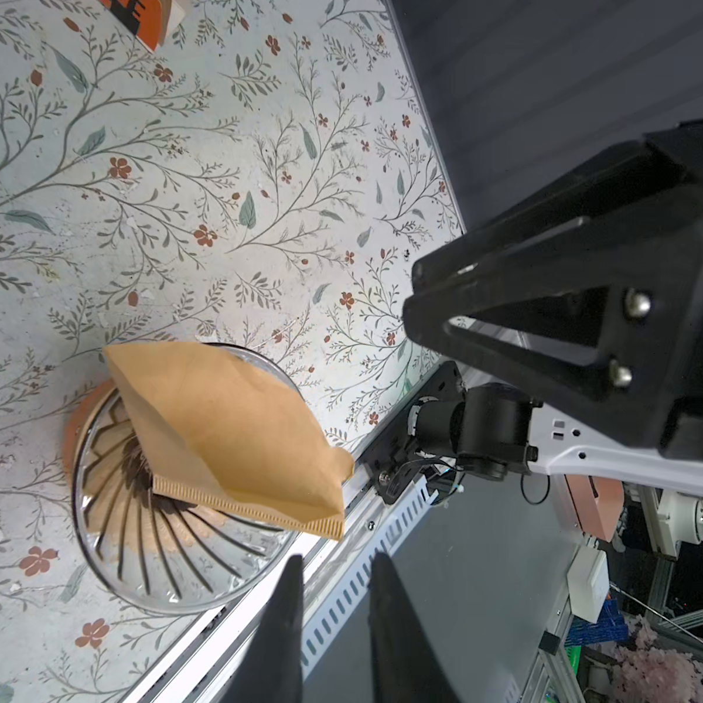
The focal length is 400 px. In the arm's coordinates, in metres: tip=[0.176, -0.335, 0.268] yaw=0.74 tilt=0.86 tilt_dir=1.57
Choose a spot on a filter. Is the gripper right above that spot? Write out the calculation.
Filter: at (224, 444)
Going straight down, the gripper lands at: (168, 491)
Gap right in the image ~ 0.002 m
Gap up in the image ~ 0.026 m
Image right, in the arm's axes = (cos(yaw), sin(yaw)) = (cos(0.74), sin(0.74)) = (0.738, 0.674)
Image up, in the arm's axes = (-sin(yaw), cos(yaw)) = (-0.674, 0.738)
Move = gap right * image right + gap up * image up = 0.002 * (0.738, 0.674) + 0.026 * (-0.674, 0.738) = (-0.016, 0.021) m
Goal = tip + move = (0.176, -0.335) + (-0.016, 0.021) = (0.160, -0.314) m
Length of the move = sqrt((-0.016)**2 + 0.021**2) = 0.026 m
Lined up (within 0.02 m)? 0.026 >= 0.02, so no
